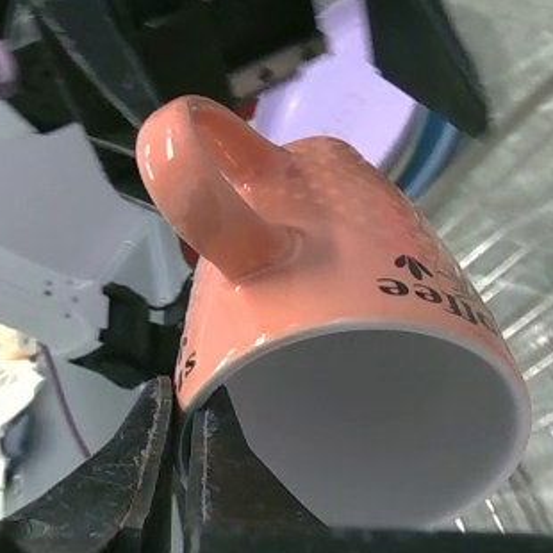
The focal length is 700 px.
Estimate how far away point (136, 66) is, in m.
0.22
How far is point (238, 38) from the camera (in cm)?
26.6
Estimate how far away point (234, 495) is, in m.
0.08
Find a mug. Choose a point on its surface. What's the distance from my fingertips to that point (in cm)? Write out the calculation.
Where the fingertips would meet: at (188, 394), depth ≈ 14.9 cm
Mug: at (361, 355), depth ≈ 16.6 cm
Ahead = object depth − fingertip depth = 16.6 − 14.9 = 1.7 cm
Right of the fingertips ≈ 4.0 cm
Down from the fingertips ≈ -0.7 cm
Straight-line distance = √(ahead² + right² + down²) = √(1.7² + 4.0² + (-0.7)²) = 4.4 cm
